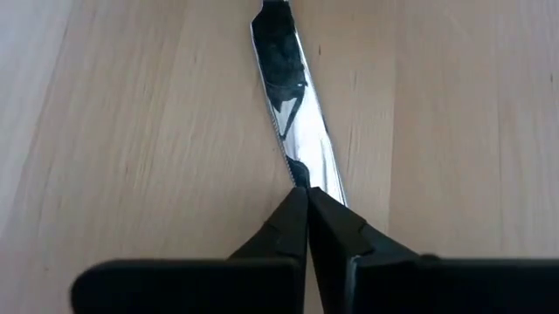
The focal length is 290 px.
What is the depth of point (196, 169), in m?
0.096
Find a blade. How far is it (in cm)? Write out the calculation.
Location: (292, 99)
Opposite edges: (270, 113), (317, 99)
Span in the image = √((317 - 270)² + (113 - 99)²) = 49 px
True span ≈ 1.8 cm
Distance = focal length × true span / span in the image = 290 × 1.8 / 49 = 10.7 cm
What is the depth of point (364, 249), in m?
0.062
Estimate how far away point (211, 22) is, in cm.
10.7
